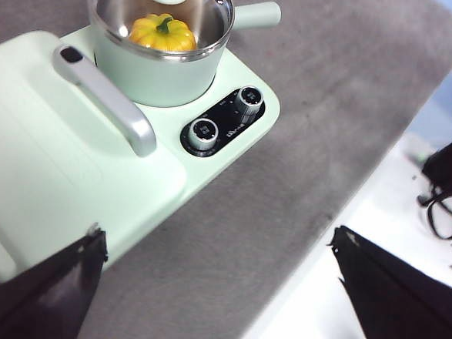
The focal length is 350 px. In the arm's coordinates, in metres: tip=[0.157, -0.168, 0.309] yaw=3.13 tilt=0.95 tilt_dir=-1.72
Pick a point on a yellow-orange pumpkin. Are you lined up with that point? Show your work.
Yellow-orange pumpkin: at (162, 33)
Where the gripper would land if lowered straight down: (170, 336)
Gap right in the picture: about -0.040 m
Gap up in the picture: about 0.279 m
Picture right, in the arm's axes = (cos(yaw), sin(yaw)) = (cos(3.13), sin(3.13)) = (-1.000, 0.012)
Picture up, in the arm's axes = (-sin(yaw), cos(yaw)) = (-0.012, -1.000)
Move = gap right * picture right + gap up * picture up = -0.040 * (-1.000, 0.012) + 0.279 * (-0.012, -1.000) = (0.037, -0.279) m
New position = tip + move = (0.157, -0.168) + (0.037, -0.279) = (0.194, -0.447) m
Distance to move = sqrt(0.037^2 + (-0.279)^2) = 0.281 m
Lined up (within 0.02 m)? 0.281 >= 0.02, so no
